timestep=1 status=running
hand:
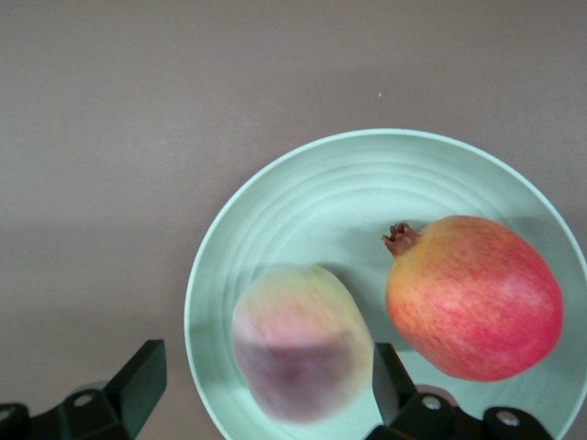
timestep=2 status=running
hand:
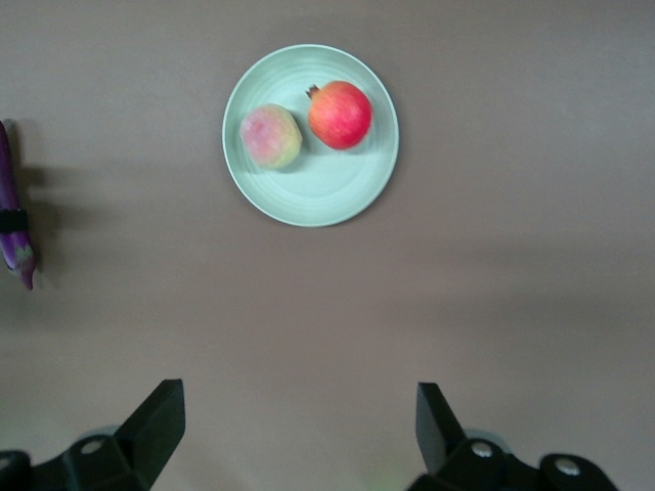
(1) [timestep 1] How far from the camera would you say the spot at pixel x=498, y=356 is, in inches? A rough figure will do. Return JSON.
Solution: {"value_in": 6}
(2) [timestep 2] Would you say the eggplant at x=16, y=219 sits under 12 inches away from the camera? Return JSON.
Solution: {"value": false}
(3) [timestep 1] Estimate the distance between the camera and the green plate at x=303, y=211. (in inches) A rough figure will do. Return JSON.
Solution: {"value_in": 9}
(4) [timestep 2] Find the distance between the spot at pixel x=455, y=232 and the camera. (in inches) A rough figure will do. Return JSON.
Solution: {"value_in": 21}
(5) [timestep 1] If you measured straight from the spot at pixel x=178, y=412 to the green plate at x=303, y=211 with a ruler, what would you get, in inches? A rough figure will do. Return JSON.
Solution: {"value_in": 7}
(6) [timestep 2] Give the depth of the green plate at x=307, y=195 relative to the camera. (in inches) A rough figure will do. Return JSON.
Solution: {"value_in": 21}
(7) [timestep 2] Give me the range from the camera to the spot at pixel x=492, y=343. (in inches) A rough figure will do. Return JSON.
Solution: {"value_in": 23}
